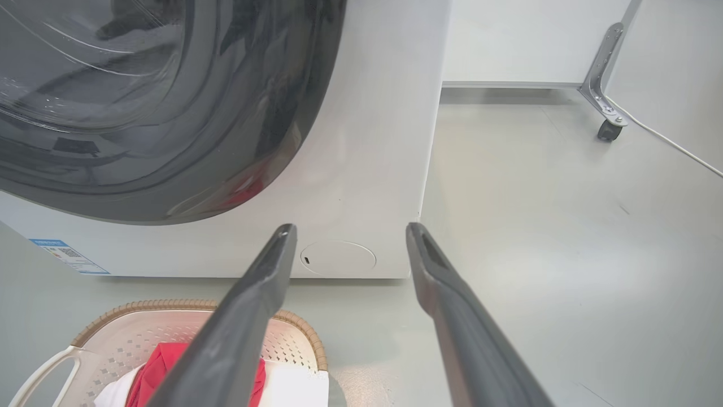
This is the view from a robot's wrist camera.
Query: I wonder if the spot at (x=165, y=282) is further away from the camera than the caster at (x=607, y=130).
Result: nope
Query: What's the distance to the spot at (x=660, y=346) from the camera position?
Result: 382 mm
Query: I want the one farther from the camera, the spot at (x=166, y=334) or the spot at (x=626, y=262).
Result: the spot at (x=626, y=262)
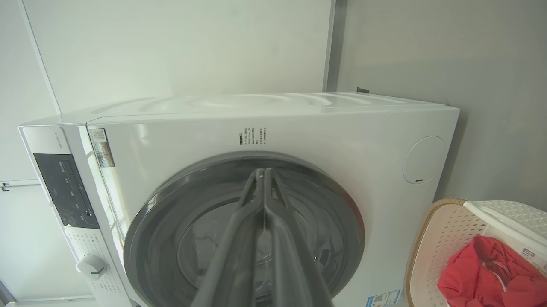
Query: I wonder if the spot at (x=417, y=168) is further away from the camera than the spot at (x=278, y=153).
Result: yep
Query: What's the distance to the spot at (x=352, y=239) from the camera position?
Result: 441 mm
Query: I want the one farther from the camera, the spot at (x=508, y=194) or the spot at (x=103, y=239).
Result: the spot at (x=103, y=239)
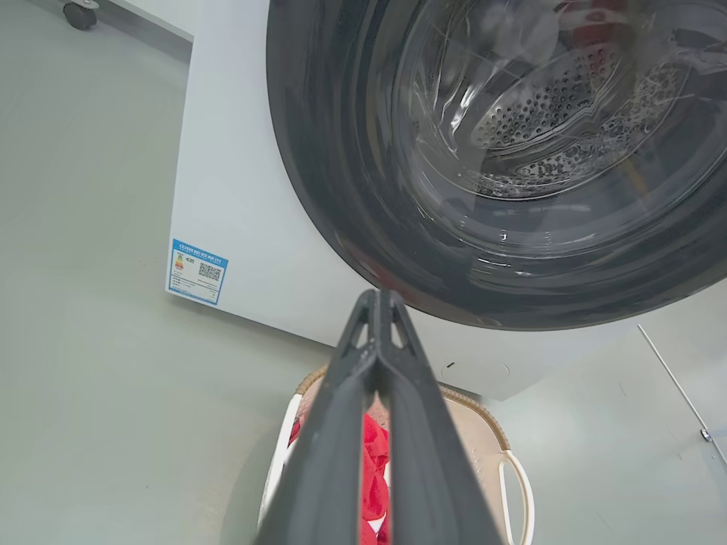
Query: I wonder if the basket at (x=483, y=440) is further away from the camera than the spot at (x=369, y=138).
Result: yep
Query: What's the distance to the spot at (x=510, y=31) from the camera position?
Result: 316 mm
